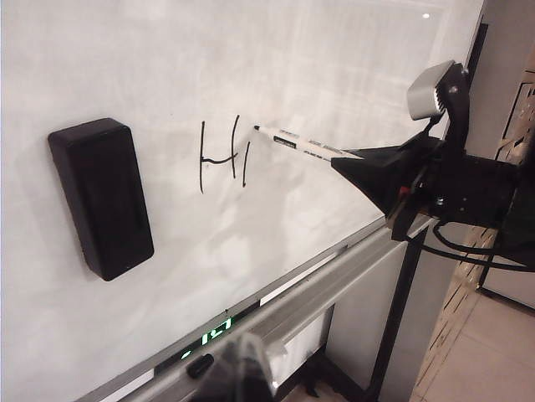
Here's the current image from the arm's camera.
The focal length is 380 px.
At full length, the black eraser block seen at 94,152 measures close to 12.6 cm.
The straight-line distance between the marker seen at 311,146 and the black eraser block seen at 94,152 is 21.0 cm.
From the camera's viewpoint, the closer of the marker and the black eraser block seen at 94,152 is the black eraser block.
